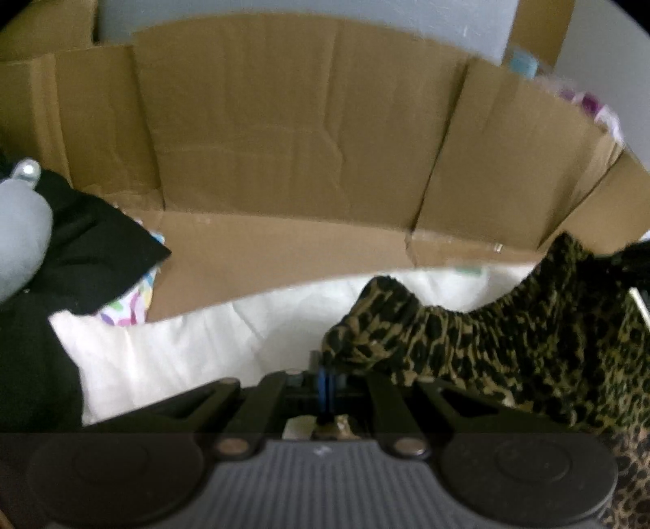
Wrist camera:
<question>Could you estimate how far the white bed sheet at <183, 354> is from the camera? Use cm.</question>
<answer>About 19cm.</answer>
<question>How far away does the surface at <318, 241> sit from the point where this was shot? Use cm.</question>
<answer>About 32cm.</answer>
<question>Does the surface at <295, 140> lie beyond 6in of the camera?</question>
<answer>Yes.</answer>
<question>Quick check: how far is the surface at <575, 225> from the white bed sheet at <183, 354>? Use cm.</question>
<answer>About 46cm.</answer>
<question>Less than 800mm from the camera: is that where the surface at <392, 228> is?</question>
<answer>Yes.</answer>
